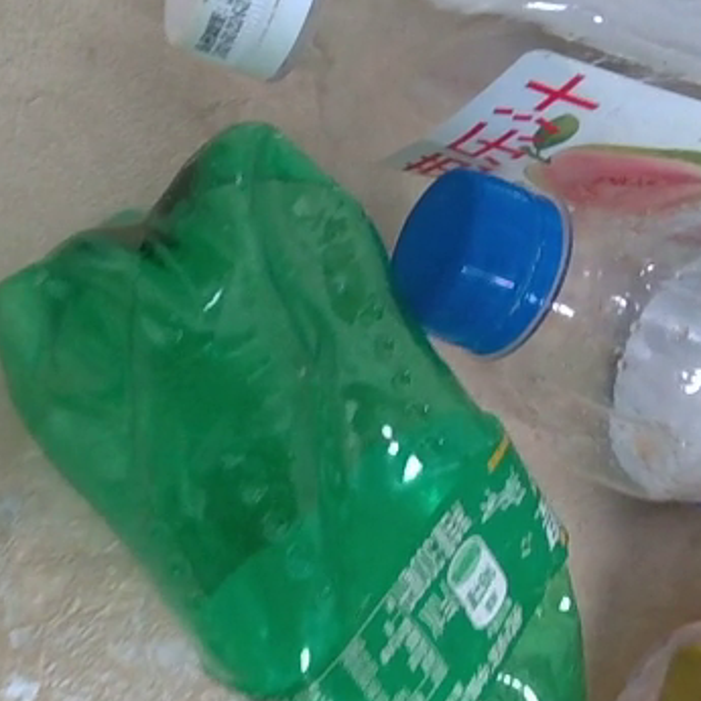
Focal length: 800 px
Treating the image as a 2D array with row 0 at the bottom, is the blue cap near (x=482, y=250) in a higher-numbered row than the green bottle near (x=216, y=362)? Answer: yes
For someone facing the lens head-on, which arm, right or left, would have to reach across their body to touch the green bottle near (x=216, y=362)? Answer: left
If you crop this photo a little at a time from the top edge, which of the green bottle near (x=216, y=362) or the blue cap near (x=482, y=250) gets cut off first? Answer: the blue cap
To pan the camera from the green bottle near (x=216, y=362) toward the blue cap near (x=482, y=250), which way should it turn, right or left? Answer: right
